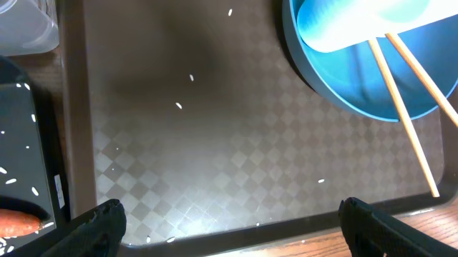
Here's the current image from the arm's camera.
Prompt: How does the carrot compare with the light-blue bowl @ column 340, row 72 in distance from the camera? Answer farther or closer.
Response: Closer.

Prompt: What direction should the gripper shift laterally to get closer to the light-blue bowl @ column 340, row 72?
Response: Right.

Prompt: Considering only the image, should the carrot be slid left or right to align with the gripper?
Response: Right.

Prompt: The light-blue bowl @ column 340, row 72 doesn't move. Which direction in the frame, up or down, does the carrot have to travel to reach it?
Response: Up.

